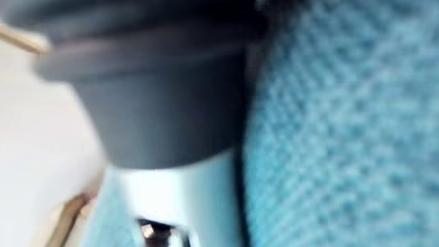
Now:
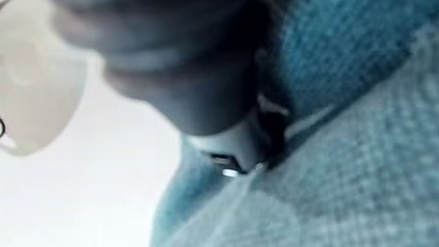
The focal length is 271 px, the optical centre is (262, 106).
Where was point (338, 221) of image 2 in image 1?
out of view
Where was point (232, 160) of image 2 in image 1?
on the gripper
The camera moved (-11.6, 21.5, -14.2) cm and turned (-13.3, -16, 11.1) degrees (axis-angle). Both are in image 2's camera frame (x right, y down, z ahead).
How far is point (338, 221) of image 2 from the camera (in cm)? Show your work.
In image 1: out of view, so can't triangulate
Depth by eye ≈ 5.9 cm
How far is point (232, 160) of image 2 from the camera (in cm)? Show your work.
In image 1: it moves with the camera, so can't triangulate
Depth by eye ≈ 9.6 cm
